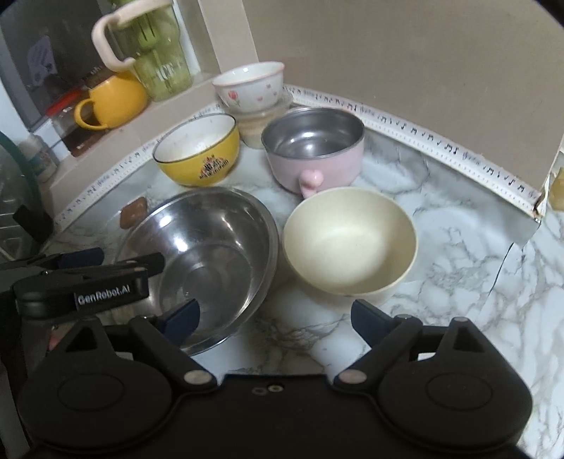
### Which sits in front relative to the camera, the point at (x=153, y=138) or the point at (x=309, y=243)?
The point at (x=309, y=243) is nearer the lens.

### Which sits in front relative to the camera, the point at (x=263, y=230) or the point at (x=213, y=150)?
The point at (x=263, y=230) is nearer the lens.

### Which sits in front relative to the camera, the point at (x=179, y=265) or the point at (x=407, y=335)?
The point at (x=407, y=335) is nearer the lens.

